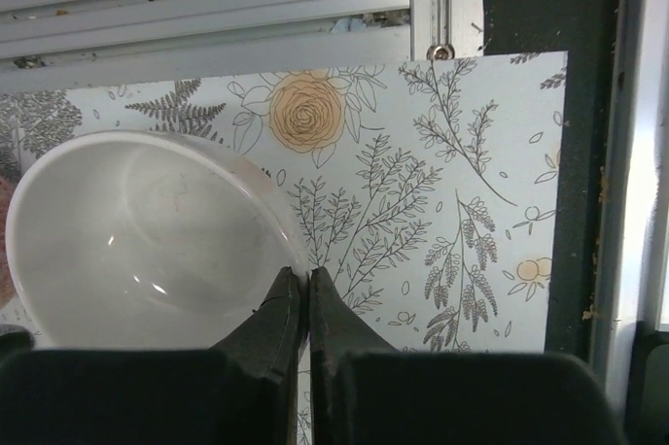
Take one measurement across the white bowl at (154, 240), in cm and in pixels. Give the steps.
True size ≈ 10.2 cm
Edges: (7, 239), (300, 239)
Apparent size = 300 - 7 = 293 px
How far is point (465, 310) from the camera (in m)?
0.222
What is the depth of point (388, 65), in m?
0.206
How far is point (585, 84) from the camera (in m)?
0.201
